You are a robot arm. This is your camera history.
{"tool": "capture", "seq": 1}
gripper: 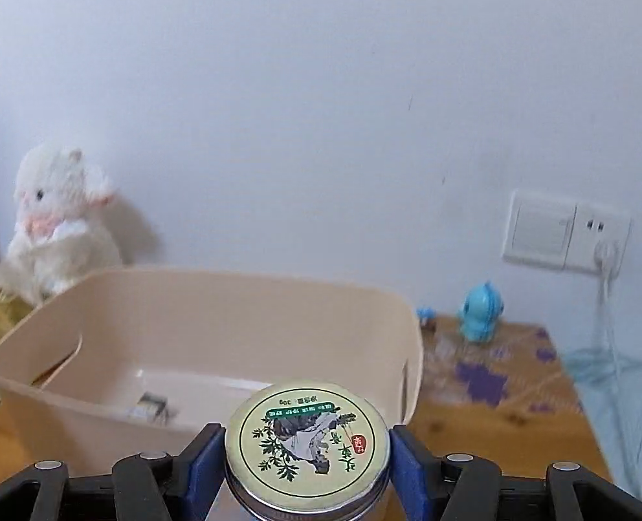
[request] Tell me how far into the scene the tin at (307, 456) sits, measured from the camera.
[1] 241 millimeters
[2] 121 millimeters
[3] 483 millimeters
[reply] 2
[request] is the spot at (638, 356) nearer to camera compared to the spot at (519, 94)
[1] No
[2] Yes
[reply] 1
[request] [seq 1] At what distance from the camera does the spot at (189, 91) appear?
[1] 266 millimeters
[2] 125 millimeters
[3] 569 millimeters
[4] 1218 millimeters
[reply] 3
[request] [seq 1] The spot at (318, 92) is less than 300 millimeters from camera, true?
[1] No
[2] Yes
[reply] 1
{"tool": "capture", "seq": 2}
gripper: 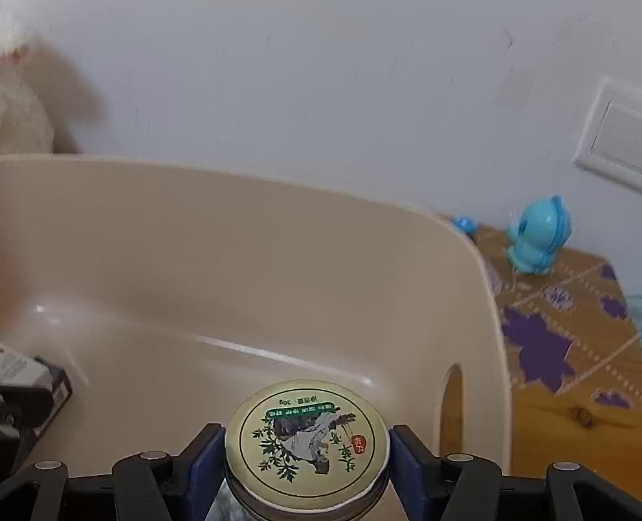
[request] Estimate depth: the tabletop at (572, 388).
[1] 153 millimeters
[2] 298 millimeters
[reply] 2
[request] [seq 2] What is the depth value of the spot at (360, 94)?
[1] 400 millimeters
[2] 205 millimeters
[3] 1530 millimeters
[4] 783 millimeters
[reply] 1
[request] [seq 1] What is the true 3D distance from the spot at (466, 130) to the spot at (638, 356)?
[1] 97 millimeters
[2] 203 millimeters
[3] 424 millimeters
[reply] 3
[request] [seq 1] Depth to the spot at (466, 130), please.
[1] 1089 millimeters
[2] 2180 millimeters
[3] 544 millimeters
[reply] 3
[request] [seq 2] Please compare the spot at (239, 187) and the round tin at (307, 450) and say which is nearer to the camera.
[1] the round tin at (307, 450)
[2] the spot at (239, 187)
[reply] 1
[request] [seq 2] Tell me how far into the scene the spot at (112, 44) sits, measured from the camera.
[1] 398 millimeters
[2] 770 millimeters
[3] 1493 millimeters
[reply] 1
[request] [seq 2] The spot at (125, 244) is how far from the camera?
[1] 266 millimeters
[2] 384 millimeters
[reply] 1
